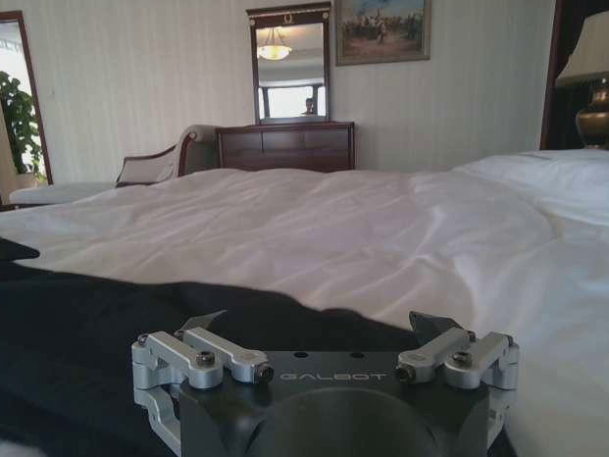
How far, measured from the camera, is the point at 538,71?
3.192 meters

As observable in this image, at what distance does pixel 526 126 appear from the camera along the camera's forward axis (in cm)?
329.9

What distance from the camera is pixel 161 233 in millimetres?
623

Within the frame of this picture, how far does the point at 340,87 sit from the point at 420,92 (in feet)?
2.299

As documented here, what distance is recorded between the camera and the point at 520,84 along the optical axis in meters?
3.237

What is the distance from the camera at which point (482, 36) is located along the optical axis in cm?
320.4

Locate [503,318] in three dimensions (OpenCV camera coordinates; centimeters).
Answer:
(16.2, 7.3, 31.1)

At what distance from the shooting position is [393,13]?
3.257 meters

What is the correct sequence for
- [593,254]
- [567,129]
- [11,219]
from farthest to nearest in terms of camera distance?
[567,129]
[11,219]
[593,254]

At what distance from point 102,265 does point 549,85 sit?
12.071ft

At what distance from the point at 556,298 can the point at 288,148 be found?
295.7 centimetres

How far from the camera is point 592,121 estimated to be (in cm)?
204.9

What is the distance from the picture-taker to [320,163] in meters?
3.162

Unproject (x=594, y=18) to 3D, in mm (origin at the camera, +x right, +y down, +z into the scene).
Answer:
(1467, -1065, 1947)

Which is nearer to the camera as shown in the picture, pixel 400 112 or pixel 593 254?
pixel 593 254

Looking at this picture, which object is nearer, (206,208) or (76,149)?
(206,208)

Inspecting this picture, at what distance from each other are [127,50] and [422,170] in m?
3.043

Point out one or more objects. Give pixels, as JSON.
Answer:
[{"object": "black fabric", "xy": [81, 317]}]
